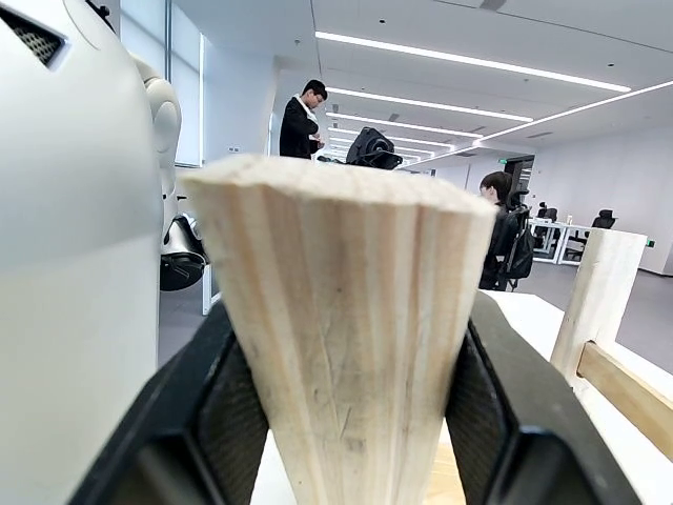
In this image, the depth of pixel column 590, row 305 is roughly 9.9 in.
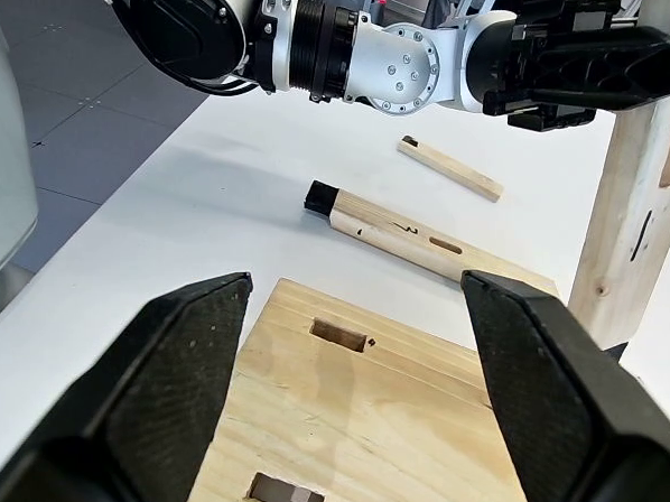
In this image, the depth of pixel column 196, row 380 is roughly 2.8 in.
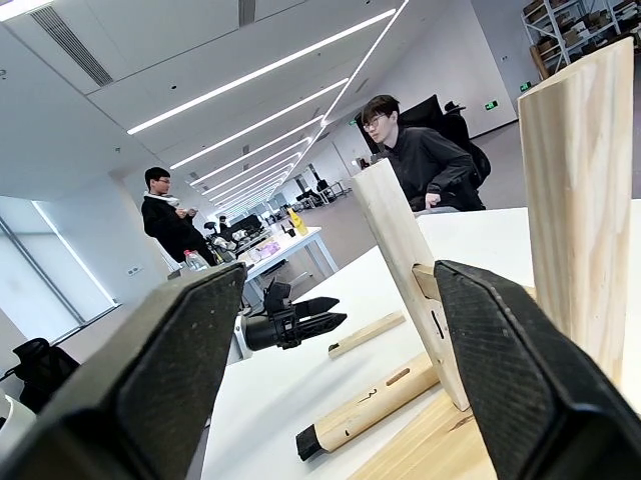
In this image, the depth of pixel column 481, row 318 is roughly 2.9 in.
